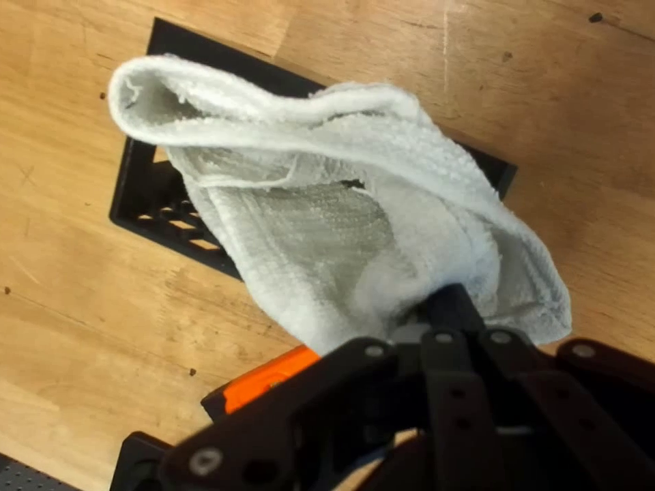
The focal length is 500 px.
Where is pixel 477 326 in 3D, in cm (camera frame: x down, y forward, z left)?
(2.2, 13.5, -4.1)

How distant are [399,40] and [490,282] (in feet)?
0.558

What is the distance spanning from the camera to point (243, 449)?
8.9 cm

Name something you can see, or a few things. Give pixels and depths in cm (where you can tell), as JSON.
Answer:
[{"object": "cloth", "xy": [330, 232]}, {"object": "box", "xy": [227, 58], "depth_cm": 30.3}]

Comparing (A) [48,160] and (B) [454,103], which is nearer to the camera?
(B) [454,103]

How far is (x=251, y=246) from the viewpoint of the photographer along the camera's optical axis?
0.566 feet

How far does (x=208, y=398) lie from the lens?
359mm

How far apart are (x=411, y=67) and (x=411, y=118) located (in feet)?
0.466

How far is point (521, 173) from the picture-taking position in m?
0.285

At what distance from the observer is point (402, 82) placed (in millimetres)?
288

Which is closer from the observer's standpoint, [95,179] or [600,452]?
[600,452]

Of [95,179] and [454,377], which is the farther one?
[95,179]

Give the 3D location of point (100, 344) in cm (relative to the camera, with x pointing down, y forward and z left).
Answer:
(7.4, 38.2, 16.8)

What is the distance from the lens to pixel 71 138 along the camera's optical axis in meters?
0.344

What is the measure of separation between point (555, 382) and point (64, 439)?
16.76 inches

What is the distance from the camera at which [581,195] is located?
0.922ft

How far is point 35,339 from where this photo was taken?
1.293 feet

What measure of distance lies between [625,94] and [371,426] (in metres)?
0.242
